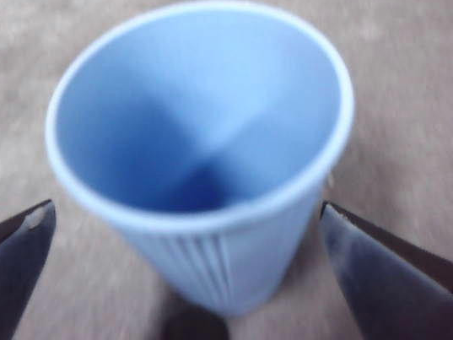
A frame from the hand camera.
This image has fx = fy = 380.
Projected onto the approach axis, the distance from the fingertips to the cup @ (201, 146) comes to 3.4 centimeters.
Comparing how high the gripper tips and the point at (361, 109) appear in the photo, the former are lower.
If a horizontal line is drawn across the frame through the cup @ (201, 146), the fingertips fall below it.
